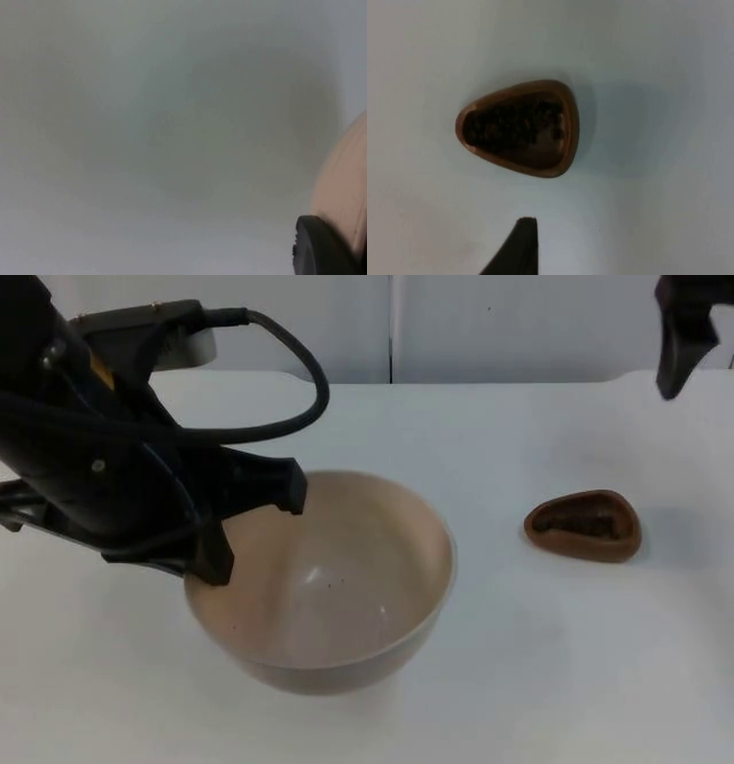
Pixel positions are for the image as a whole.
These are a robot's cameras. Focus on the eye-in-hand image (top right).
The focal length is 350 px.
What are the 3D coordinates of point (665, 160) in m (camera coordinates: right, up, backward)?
(0.091, -0.010, -0.277)

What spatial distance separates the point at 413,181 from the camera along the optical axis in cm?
28.2

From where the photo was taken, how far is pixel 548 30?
0.894 feet

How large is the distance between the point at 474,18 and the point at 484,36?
1.6 cm

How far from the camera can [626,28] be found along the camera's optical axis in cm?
27.1

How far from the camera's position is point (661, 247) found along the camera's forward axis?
0.926ft

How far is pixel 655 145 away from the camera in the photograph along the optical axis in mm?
277

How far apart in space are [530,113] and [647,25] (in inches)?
4.46

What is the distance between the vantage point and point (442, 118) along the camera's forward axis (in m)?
0.279

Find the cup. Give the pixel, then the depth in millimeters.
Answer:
[519, 129], 263 millimeters

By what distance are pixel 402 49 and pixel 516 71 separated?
91 millimetres

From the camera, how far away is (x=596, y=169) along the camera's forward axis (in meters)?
0.279

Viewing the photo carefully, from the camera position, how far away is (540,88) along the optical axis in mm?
250

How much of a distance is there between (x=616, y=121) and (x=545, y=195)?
82 millimetres

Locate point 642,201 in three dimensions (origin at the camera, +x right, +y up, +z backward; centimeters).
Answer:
(7.3, -4.3, -28.0)
